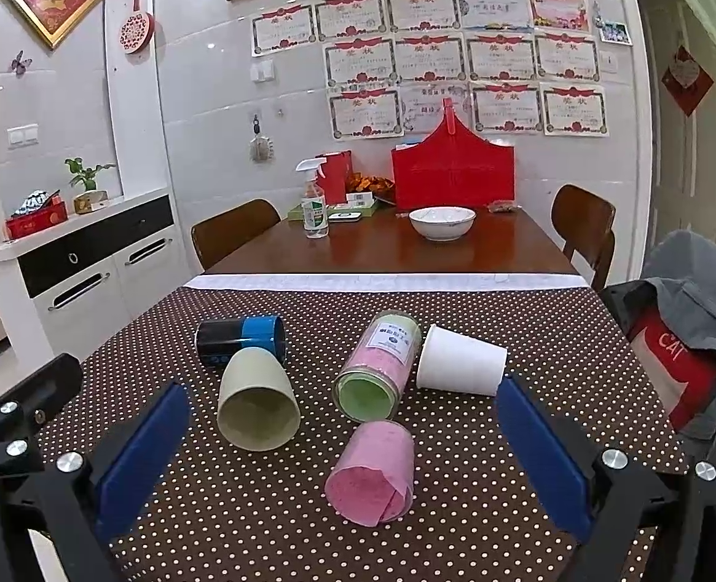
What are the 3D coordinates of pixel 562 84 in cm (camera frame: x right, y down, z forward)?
(78.3, -76.5, 112.1)

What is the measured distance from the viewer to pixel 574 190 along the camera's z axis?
41.63 inches

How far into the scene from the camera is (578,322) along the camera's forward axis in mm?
490

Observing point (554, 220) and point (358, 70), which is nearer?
point (554, 220)

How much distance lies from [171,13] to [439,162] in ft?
4.710

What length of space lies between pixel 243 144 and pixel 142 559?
1558 millimetres

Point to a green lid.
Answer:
[367, 398]

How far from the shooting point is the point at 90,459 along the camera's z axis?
0.212 ft

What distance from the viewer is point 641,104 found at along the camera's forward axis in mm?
1055

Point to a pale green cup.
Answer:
(259, 400)

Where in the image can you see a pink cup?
[372, 473]

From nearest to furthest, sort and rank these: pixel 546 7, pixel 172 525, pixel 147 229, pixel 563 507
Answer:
pixel 563 507 < pixel 172 525 < pixel 546 7 < pixel 147 229

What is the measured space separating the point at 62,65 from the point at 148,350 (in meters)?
1.673

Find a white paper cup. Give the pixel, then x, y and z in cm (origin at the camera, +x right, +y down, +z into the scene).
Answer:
[461, 360], at (10.5, 7.1, 37.1)

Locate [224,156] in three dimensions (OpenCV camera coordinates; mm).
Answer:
(-589, -591, 1523)

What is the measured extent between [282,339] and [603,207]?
0.893 m

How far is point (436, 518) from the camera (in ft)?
0.852

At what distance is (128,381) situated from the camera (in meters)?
0.460

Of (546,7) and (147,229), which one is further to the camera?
(147,229)

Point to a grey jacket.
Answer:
[709, 338]

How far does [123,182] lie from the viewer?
65.19 inches

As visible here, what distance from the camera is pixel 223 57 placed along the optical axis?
133.2 centimetres
